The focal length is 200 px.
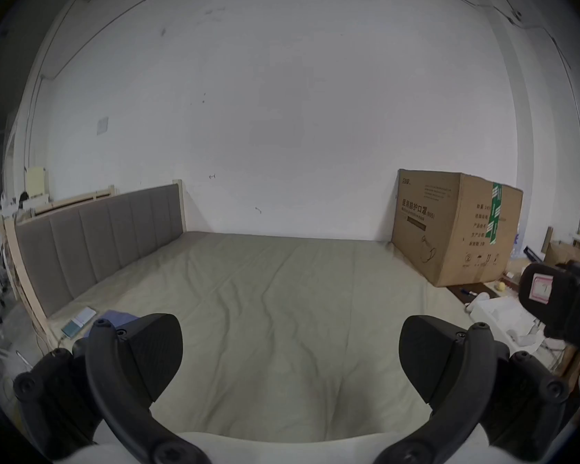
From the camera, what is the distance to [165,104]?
111.2 cm

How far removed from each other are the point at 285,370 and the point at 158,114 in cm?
178.3

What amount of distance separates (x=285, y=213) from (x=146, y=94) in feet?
5.198

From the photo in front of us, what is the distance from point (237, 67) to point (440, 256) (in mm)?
1650

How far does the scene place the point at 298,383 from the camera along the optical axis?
35.8 cm

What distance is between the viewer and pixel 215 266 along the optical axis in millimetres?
876

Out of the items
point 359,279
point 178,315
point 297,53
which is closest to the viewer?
point 178,315

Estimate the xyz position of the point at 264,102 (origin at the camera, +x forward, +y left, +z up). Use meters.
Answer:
(1.083, 0.168, 0.841)

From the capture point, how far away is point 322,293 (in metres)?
0.699

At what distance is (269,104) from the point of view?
3.562ft

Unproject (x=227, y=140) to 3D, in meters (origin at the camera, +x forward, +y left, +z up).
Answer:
(1.181, 0.424, 0.609)

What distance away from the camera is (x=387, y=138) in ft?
3.540

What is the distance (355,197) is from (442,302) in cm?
83.0

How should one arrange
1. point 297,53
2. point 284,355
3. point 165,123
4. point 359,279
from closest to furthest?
point 284,355 → point 359,279 → point 297,53 → point 165,123

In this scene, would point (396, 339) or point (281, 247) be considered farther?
point (281, 247)

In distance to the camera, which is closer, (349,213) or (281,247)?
(281,247)

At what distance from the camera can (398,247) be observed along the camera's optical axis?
114.2 cm

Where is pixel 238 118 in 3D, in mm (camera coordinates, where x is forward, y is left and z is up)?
(1129, 348, 751)

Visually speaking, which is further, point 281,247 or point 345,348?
point 281,247

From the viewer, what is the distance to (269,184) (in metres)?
1.247

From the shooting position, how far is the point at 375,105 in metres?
1.019

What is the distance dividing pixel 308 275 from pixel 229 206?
2.589 ft

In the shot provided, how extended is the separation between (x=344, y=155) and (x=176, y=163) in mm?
1202
